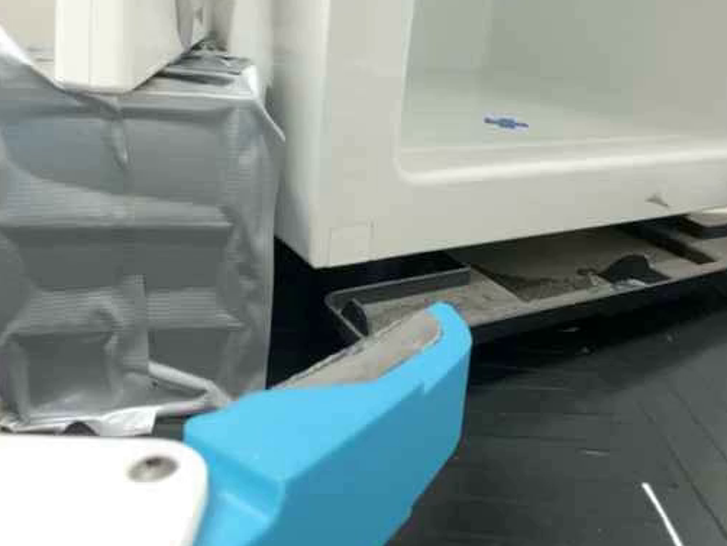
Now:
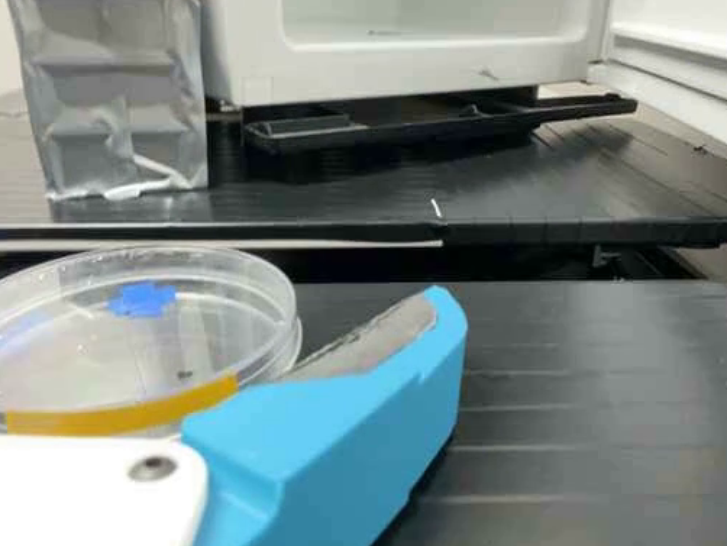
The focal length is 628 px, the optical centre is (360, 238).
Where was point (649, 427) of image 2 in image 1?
out of view
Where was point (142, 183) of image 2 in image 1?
[159, 404]
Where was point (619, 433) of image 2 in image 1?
out of view
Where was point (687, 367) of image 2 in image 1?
out of view
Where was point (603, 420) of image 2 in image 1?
out of view
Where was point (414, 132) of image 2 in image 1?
[576, 306]
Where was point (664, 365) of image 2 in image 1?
out of view
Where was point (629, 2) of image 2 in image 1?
out of view
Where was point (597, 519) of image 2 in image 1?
out of view
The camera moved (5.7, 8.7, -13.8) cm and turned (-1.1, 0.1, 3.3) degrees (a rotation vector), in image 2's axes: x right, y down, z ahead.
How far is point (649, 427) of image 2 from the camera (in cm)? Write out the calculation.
Same point in image 1: out of view, so can't triangulate
Depth by eye: about 17.9 cm
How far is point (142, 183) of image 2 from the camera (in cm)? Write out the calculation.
Same point in image 1: (159, 404)
Lens distortion: small
Without the rotation = (159, 404) rotated by (1.1, -0.1, -3.3) degrees = (168, 403)
Parallax in y = 403 - 183 = 220 px
Pixels from centre = 403 - 238 = 165 px
Depth = (focal length * move down - pixels from centre * move ahead) / parallax = (628 * 8.7 - 165 * (-13.8)) / 220 = (5463.6 - (-2277)) / 220 = 7740.6 / 220 = 35.2 cm
